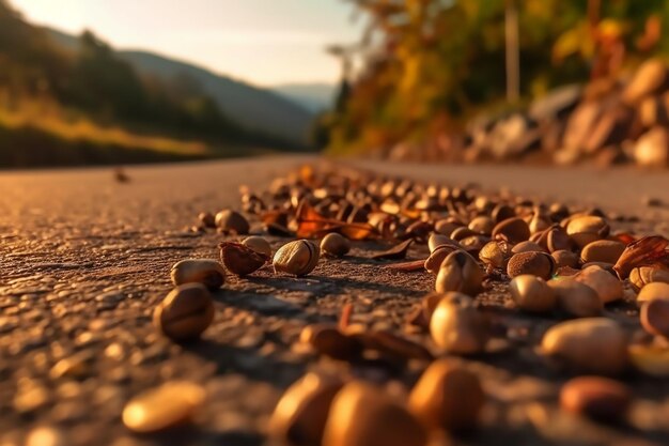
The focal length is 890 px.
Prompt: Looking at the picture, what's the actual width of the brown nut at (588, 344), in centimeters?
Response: about 1.6 cm

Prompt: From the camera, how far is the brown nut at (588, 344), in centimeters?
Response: about 27.3 cm

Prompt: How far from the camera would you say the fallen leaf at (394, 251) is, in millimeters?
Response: about 420 mm

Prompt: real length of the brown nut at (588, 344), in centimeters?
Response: about 2.6 cm

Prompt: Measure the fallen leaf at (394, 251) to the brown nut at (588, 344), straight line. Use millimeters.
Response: about 157 mm

